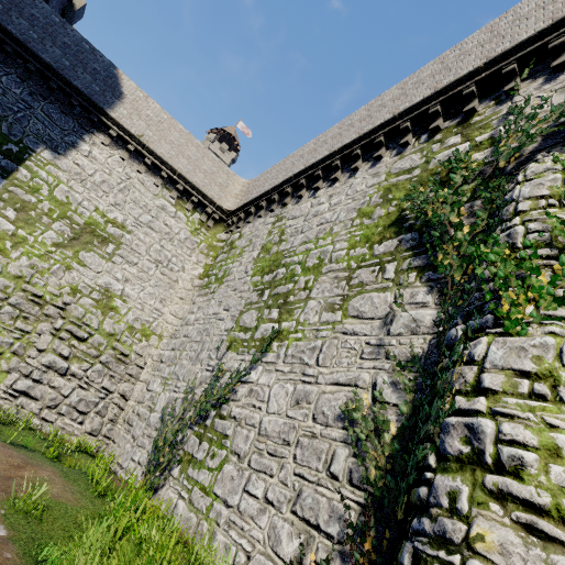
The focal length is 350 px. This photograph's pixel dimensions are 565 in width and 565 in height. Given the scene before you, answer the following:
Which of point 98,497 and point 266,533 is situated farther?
point 98,497

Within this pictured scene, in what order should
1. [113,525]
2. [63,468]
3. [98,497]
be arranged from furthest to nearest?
[63,468] → [98,497] → [113,525]

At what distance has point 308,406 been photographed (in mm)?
7837

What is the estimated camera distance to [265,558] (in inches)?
256

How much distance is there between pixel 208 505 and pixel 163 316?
10.6 m

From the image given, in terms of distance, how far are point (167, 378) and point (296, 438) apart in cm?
833

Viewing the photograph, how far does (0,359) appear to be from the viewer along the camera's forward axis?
1290 cm

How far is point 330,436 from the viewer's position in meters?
6.96

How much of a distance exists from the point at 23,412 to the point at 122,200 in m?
9.84

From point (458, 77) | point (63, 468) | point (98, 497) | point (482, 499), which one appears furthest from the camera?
point (458, 77)

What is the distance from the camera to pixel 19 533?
562 cm

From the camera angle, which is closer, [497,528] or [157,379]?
[497,528]

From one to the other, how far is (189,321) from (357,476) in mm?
11597

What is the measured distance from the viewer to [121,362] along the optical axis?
1575cm

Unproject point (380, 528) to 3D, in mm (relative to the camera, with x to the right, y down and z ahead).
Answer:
(1448, 3622, 5398)

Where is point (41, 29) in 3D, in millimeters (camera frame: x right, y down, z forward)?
(-10949, -11508, 15269)

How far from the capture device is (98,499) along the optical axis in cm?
823

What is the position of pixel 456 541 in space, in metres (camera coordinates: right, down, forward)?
(1.75, 2.59, 3.68)

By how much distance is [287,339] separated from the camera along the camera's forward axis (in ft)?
32.2

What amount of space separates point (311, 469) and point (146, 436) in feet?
26.7

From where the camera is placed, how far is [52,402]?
44.2ft

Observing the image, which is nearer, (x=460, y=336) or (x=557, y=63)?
(x=460, y=336)

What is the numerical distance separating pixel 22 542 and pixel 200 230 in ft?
51.4
